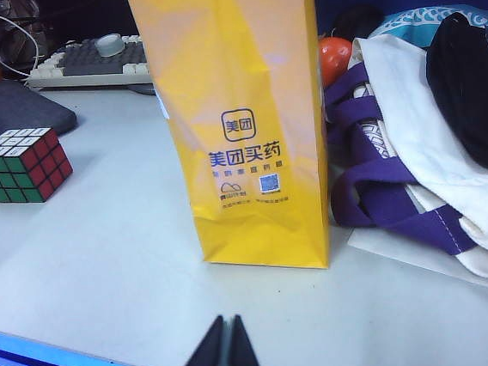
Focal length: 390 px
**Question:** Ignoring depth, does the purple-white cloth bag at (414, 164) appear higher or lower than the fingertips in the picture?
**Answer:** In the picture, the purple-white cloth bag at (414, 164) appears higher than the fingertips.

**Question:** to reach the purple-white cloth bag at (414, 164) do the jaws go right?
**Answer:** Yes

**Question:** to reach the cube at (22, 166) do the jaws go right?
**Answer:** No

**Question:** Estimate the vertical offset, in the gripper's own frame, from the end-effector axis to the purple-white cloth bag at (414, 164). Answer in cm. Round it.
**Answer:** Go 7 cm down.

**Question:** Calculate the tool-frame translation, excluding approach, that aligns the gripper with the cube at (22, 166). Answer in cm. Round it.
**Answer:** You'd move 23 cm left and 12 cm down.

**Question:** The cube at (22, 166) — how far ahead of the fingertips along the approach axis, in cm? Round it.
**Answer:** Close to 26 cm.

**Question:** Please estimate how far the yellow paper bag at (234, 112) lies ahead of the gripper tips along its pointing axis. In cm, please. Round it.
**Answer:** 15 cm more.

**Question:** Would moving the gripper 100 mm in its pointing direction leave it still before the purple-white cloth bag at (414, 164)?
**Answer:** Yes

